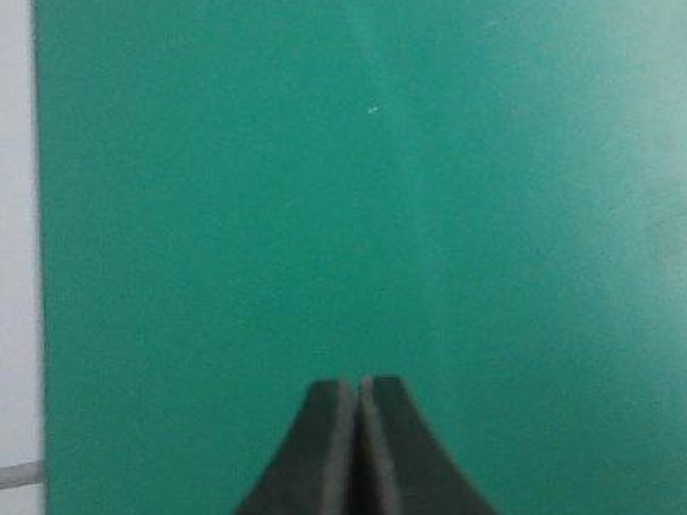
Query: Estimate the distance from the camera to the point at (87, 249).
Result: 16.7 inches.
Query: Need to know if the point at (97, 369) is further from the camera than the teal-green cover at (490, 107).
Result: Yes.
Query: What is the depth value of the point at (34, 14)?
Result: 18.2 inches.
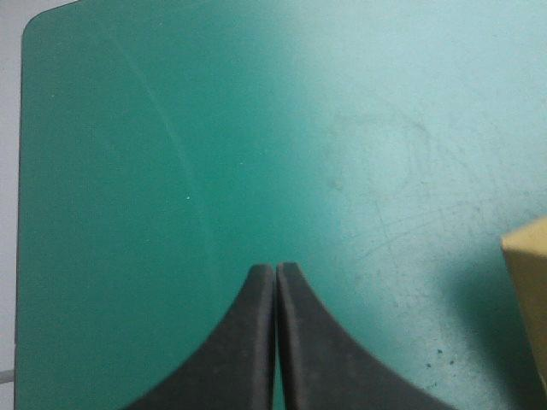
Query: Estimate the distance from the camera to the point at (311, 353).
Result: 2.9 inches.
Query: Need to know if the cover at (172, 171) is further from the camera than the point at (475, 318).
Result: Yes.
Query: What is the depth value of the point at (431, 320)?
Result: 12.9 inches.
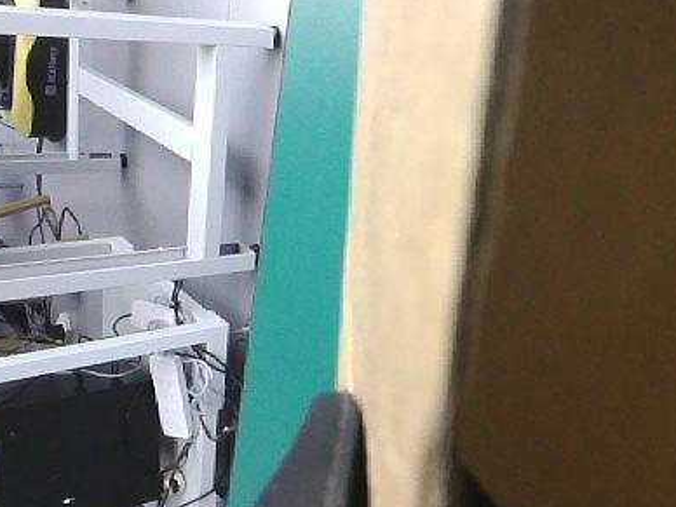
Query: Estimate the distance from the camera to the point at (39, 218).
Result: 135.0 inches.
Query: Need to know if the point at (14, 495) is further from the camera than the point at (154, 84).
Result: No.
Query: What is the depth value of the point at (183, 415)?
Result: 88.7 inches.
